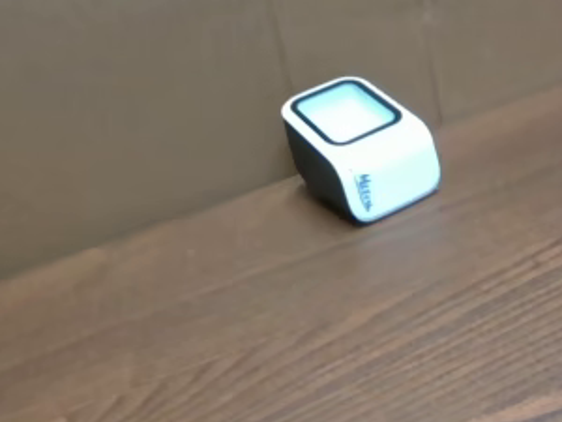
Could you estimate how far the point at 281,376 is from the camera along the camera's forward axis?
36.9 centimetres

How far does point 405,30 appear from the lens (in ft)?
2.028

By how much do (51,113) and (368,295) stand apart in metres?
0.348

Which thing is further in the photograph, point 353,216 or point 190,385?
point 353,216

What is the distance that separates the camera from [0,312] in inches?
21.15

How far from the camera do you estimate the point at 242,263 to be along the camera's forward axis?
0.503 metres

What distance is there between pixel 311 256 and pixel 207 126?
0.195 meters

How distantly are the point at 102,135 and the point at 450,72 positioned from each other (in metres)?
0.356

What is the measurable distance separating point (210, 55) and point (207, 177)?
0.394 ft

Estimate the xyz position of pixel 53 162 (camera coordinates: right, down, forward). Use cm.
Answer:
(-22.3, -4.8, 58.6)

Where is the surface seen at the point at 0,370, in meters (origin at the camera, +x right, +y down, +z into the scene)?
(-0.218, 0.123, 0.450)

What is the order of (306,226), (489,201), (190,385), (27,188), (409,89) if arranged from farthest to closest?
(409,89) > (27,188) > (306,226) > (489,201) > (190,385)

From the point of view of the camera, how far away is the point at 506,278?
15.75 inches

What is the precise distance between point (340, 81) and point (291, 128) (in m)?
0.073

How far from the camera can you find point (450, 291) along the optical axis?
403mm

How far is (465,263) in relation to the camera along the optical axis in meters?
0.427

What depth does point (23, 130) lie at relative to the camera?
0.569 meters

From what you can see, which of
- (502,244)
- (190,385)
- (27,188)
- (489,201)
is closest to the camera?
(190,385)

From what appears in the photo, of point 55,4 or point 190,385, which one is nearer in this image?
point 190,385

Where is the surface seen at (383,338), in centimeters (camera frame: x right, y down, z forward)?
(6.2, 7.9, 37.8)

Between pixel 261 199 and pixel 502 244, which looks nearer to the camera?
pixel 502 244

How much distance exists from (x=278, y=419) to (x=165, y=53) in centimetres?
37.0

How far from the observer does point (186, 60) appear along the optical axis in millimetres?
581
